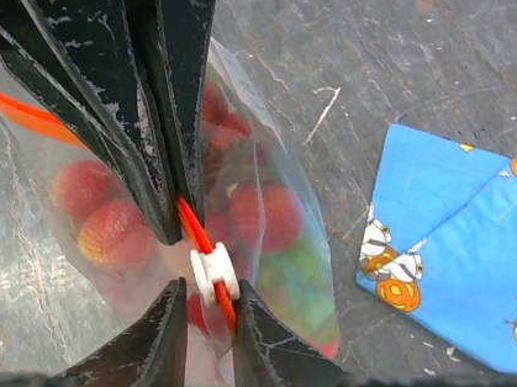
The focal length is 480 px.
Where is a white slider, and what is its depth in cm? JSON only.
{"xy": [212, 266], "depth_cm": 13.7}
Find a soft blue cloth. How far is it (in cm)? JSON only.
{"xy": [488, 244], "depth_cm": 38.4}
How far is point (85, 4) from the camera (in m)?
0.087
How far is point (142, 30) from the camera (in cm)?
10.3
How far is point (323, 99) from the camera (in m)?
0.431
